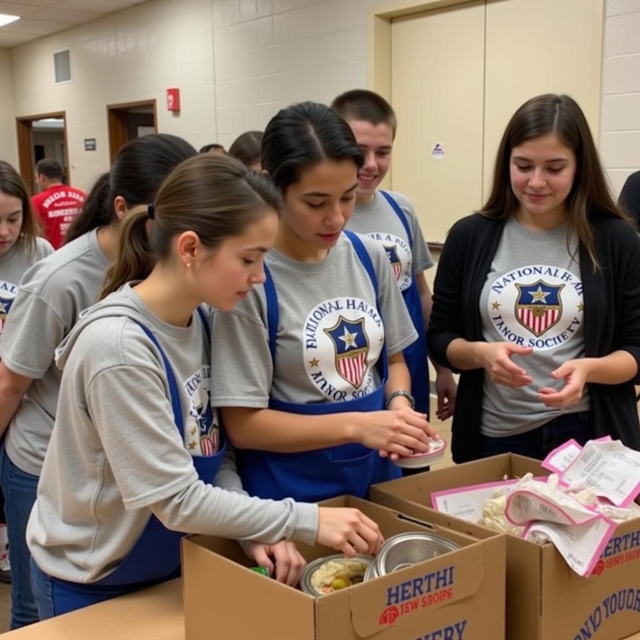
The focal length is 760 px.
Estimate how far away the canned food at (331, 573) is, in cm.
106.8
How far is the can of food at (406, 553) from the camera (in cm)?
105.6
